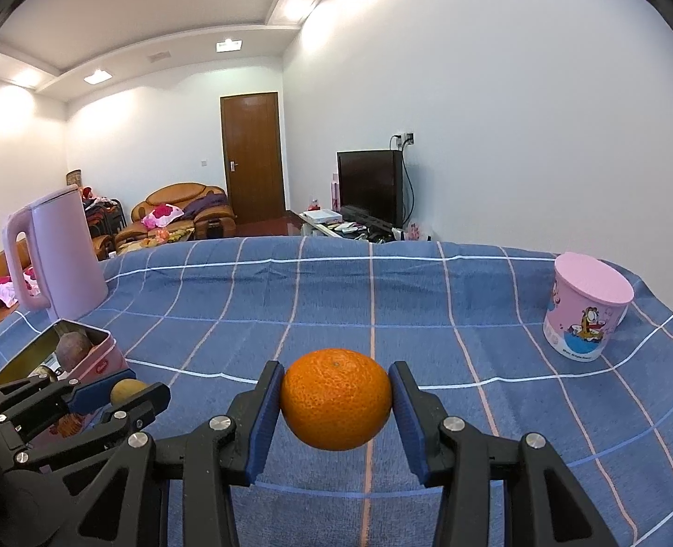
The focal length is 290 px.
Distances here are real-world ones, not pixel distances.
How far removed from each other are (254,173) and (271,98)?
124.7 centimetres

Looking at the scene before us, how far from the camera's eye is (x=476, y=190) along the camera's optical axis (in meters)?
1.15

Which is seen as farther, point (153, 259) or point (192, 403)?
point (153, 259)

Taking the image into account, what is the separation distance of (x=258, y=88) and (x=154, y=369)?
4583 millimetres

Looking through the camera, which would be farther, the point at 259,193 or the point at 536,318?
the point at 259,193

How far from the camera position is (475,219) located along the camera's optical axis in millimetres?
1194

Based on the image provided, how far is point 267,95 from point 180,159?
1.62 metres

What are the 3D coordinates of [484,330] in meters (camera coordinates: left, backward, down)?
(-0.159, -0.274, 0.059)

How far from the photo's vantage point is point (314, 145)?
294.0 centimetres

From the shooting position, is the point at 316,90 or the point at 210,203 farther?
the point at 210,203

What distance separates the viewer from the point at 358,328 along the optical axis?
294 mm

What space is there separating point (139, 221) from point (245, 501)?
3920mm

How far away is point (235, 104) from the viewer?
3.55 metres

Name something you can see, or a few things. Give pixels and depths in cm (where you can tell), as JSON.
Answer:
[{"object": "orange", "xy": [337, 400], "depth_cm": 9.2}, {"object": "tin", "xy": [98, 362], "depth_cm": 18.3}, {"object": "pink cartoon cup", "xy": [585, 307]}]

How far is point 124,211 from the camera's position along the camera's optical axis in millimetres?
3319

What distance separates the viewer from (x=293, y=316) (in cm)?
31.8

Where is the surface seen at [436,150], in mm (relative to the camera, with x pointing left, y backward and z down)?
(-516, -1328, -645)

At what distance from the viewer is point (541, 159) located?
2.601 feet
